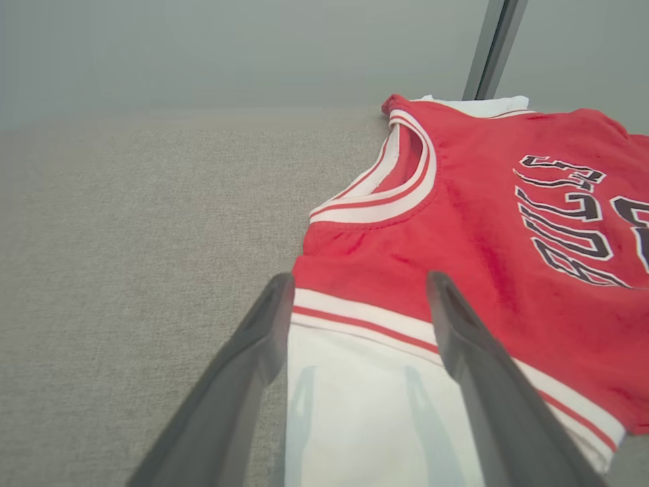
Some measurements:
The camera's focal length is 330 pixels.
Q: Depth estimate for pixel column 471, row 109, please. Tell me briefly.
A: 0.330 metres, roughly.
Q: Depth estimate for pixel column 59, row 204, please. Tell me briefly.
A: It's about 0.243 metres away.
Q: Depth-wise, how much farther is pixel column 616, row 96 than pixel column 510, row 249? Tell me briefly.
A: Around 0.444 metres, I think.
